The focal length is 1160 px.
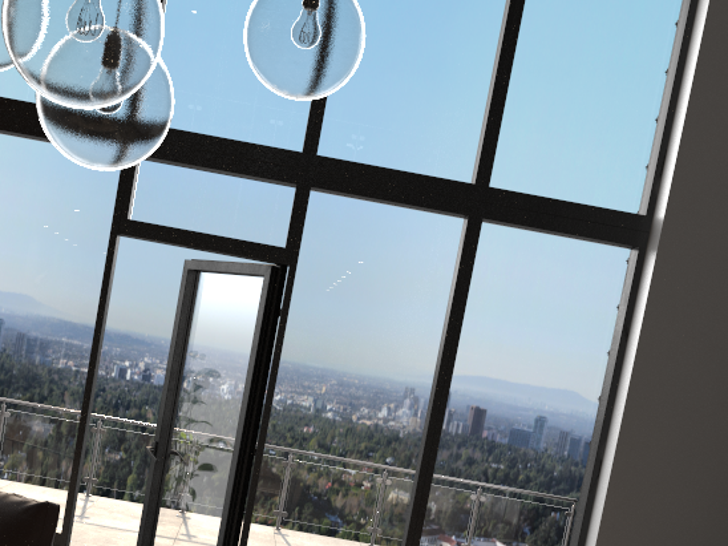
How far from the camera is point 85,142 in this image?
199cm

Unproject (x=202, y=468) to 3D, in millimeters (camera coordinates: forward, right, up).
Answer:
(6070, -853, -1026)

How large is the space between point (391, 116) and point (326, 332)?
3.63 feet

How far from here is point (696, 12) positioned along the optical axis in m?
6.04

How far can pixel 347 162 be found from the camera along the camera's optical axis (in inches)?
230

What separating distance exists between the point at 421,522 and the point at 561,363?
107 cm

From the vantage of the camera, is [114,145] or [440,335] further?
[440,335]

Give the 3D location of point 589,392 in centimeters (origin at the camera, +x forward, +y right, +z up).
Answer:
(600, 114, -61)

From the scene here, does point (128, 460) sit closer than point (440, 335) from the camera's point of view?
No

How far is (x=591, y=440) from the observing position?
598cm

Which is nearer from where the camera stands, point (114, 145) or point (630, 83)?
point (114, 145)

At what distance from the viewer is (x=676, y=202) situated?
582 cm

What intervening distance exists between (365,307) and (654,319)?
4.55 ft

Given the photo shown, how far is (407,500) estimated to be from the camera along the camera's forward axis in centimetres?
587

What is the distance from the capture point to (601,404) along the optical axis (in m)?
5.98

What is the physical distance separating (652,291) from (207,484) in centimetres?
242

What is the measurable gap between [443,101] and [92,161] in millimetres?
4128

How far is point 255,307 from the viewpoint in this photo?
5.97 m

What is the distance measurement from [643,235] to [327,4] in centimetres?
396

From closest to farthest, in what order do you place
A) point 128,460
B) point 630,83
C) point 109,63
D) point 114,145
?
point 109,63 → point 114,145 → point 630,83 → point 128,460

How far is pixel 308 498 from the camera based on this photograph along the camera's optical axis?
19.1ft

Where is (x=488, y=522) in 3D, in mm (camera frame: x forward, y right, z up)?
(5897, 640, -1269)

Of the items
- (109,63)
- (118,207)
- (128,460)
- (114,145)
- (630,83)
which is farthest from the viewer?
(128,460)
